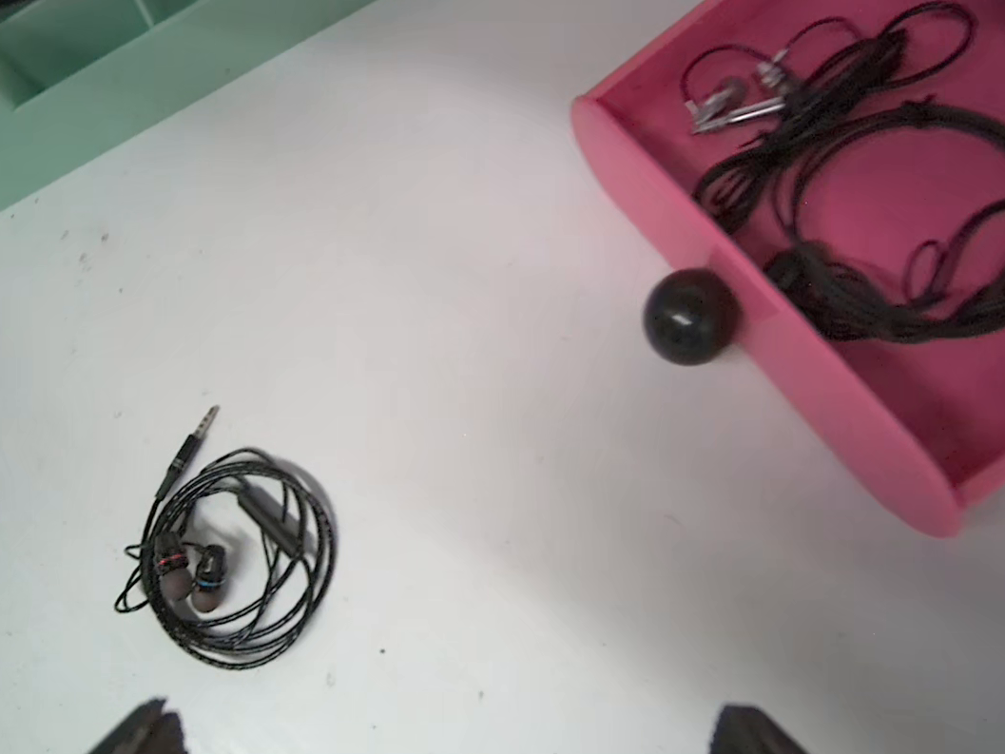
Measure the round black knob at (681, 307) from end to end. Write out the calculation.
True size ≈ 2.8 cm
Endpoints: (659, 284), (720, 350)
Size in the image = sqrt((720 - 659)^2 + (350 - 284)^2) = 90 px
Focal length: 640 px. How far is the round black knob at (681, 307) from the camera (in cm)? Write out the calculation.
Distance = focal length * true size / size in the image = 640 * 2.8 / 90 = 19.9 cm
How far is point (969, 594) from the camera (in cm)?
18.9
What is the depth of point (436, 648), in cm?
22.3
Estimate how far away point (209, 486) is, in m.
0.264
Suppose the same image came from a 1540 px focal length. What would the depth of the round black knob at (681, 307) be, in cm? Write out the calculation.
Distance = focal length * true size / size in the image = 1540 * 2.8 / 90 = 47.9 cm
